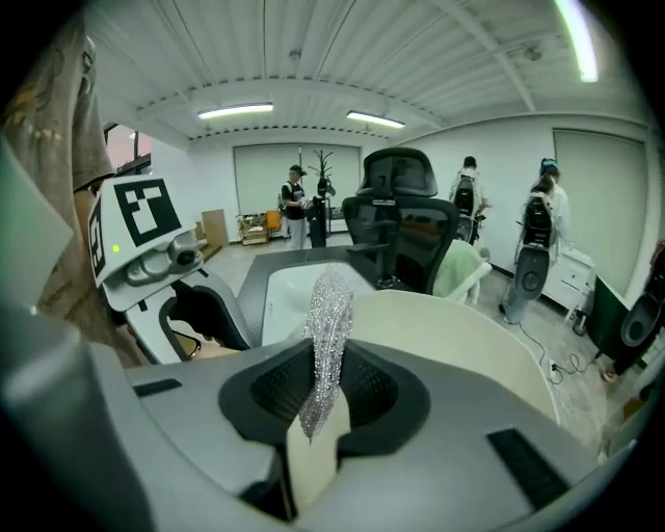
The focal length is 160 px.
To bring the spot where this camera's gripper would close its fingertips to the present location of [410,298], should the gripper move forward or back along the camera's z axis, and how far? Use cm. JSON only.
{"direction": "forward", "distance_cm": 12.7}

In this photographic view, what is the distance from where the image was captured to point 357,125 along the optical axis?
3.16m

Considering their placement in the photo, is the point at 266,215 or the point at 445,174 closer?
the point at 445,174

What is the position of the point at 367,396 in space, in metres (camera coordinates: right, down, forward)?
(0.020, 0.074, 0.069)

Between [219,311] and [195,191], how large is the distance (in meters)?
4.95

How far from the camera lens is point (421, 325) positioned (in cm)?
22.4

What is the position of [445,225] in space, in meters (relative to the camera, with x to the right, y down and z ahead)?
(0.404, -0.127, 0.471)

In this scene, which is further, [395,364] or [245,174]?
[245,174]

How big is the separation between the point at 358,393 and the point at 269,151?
4706 mm

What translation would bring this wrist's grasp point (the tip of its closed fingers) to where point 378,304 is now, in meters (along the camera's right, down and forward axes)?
(0.085, 0.016, 0.135)

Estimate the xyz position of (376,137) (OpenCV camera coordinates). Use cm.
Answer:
(136.9, -366.1, 379.8)

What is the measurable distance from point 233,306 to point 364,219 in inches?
24.82

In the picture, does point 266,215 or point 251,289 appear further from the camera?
point 266,215

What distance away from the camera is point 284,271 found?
577mm

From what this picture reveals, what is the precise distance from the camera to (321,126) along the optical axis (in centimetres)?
322.7

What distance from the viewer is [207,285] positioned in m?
0.14

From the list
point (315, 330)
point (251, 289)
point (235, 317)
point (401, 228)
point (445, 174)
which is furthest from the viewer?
point (445, 174)

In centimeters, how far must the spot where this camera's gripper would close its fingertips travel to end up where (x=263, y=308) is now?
32.1

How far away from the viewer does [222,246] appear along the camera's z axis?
12.467 ft

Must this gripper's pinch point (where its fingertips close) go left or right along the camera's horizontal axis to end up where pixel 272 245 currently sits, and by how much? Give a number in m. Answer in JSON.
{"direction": "left", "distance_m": 1.404}

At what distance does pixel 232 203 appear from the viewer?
3607mm

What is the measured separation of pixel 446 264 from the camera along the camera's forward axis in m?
0.68

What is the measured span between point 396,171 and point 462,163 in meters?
3.39

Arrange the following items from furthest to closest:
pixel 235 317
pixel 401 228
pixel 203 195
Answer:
pixel 203 195 → pixel 401 228 → pixel 235 317

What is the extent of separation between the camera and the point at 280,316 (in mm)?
371

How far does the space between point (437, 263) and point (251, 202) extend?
436.8 cm

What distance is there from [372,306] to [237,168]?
15.322 feet
